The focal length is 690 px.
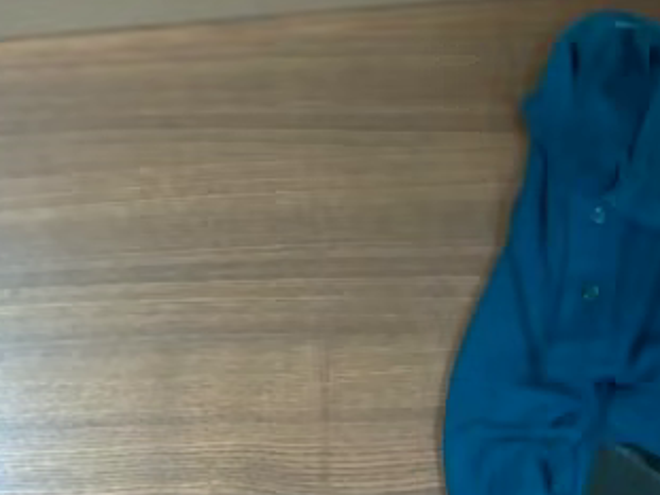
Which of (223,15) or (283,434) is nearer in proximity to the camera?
(283,434)

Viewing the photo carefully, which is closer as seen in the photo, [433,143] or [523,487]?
[523,487]

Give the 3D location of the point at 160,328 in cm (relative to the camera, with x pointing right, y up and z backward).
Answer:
(-11.9, -5.6, -47.6)

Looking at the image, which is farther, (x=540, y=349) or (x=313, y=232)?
(x=313, y=232)

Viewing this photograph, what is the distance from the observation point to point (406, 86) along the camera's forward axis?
1.841ft

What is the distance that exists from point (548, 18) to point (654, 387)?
1.033 feet

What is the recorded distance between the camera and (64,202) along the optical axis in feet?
1.673

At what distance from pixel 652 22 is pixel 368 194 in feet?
0.890

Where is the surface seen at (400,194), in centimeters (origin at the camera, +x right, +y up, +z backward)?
(5.1, 4.0, -52.3)

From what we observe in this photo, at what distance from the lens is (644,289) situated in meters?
0.475

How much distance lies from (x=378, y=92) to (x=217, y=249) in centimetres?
18.5

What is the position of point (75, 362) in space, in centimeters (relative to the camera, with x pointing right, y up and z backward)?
(-17.6, -7.9, -46.4)

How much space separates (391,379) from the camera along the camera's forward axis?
470mm

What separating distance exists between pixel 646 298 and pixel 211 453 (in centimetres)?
30.3

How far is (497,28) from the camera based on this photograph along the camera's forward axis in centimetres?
58.6

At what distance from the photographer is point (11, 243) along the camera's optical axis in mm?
496

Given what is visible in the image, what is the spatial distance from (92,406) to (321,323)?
0.541ft

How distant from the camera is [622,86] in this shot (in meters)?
0.537

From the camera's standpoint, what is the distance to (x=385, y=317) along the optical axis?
0.486 m

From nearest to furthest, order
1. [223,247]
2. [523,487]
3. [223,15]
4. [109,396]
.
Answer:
[523,487], [109,396], [223,247], [223,15]

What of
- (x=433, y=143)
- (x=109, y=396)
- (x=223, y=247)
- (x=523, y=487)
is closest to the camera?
(x=523, y=487)

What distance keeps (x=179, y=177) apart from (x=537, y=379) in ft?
0.954

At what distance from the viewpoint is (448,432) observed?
17.73 inches
